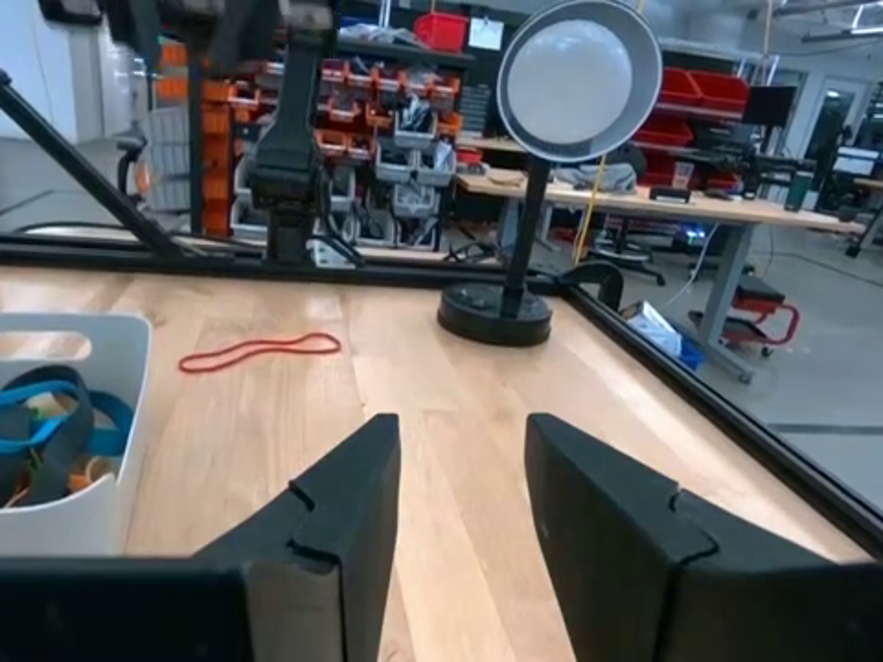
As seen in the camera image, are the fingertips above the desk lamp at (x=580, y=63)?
No.
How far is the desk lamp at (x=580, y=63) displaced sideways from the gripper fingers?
Right: 4.9 in.
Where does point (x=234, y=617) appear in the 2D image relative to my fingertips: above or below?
Below.
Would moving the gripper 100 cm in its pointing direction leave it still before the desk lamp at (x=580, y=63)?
No.
